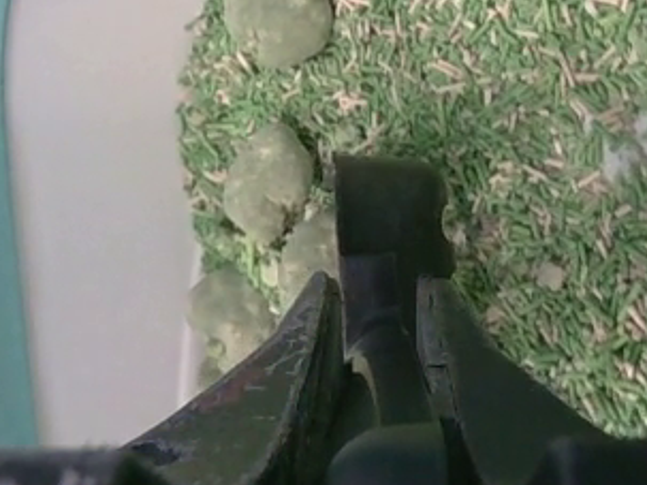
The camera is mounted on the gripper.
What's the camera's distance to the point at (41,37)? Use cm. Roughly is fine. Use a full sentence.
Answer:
By my estimate, the point at (41,37) is 26 cm from the camera.
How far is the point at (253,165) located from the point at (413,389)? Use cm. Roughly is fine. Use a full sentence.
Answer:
The straight-line distance between the point at (253,165) and the point at (413,389) is 17 cm.
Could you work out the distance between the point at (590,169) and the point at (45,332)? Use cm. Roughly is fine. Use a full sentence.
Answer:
Going straight from the point at (590,169) to the point at (45,332) covers 17 cm.
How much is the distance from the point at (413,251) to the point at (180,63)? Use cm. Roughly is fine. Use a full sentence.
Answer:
The point at (413,251) and the point at (180,63) sit about 14 cm from each other.
